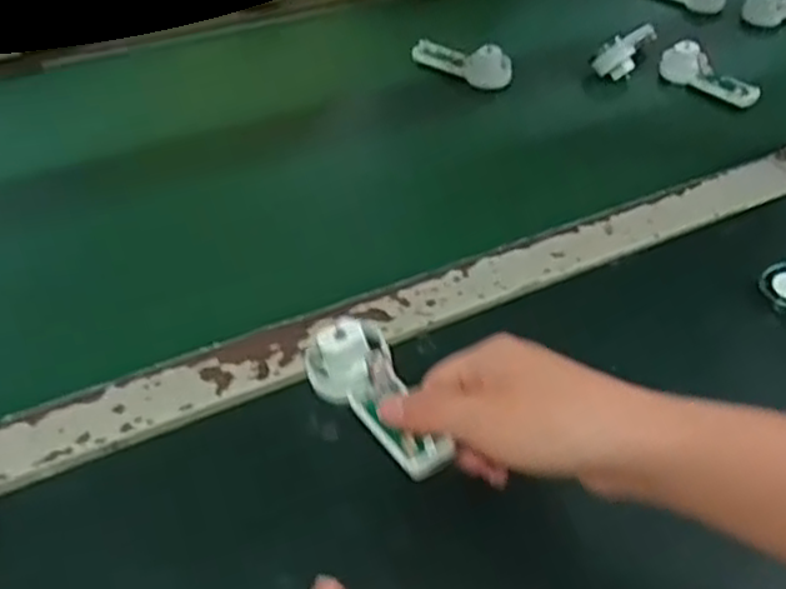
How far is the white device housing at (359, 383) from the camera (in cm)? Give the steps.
Edges: (326, 324), (425, 479)
Real span ≈ 8.3 cm
Span in the image = √((425 - 326)² + (479 - 324)²) = 184 px
Focal length ≈ 850 px
Depth = focal length · real span / span in the image = 850 · 8.3 / 184 = 38.3 cm
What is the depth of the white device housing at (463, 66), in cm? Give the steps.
Edges: (412, 60), (512, 67)
Real span ≈ 8.8 cm
Span in the image = √((512 - 412)² + (67 - 60)²) = 100 px
Depth = focal length · real span / span in the image = 850 · 8.8 / 100 = 74.8 cm
